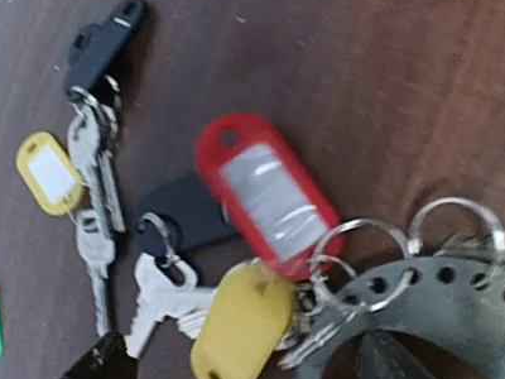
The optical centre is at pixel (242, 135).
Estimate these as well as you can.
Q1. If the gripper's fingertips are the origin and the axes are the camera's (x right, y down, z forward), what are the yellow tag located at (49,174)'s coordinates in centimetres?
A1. (-8.2, -3.6, 7.3)

